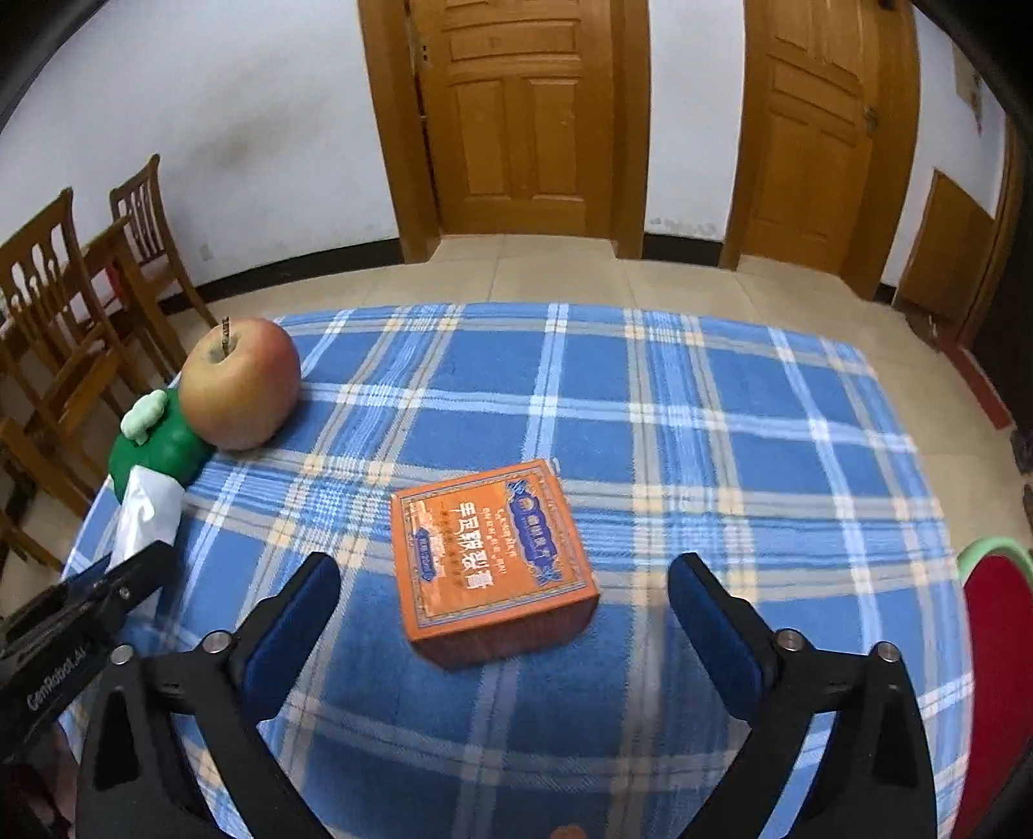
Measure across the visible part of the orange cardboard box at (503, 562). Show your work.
True size ≈ 4.6 cm
Edges: (397, 586), (583, 545)
Size in the image = √((583 - 397)² + (586 - 545)²) = 190 px
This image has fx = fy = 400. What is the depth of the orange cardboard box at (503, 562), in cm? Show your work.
Depth = focal length × true size / size in the image = 400 × 4.6 / 190 = 9.7 cm
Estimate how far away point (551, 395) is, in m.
0.191
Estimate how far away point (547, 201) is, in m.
1.481
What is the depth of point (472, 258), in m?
1.508
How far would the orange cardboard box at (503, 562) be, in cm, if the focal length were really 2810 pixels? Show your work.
Depth = focal length × true size / size in the image = 2810 × 4.6 / 190 = 68.0 cm
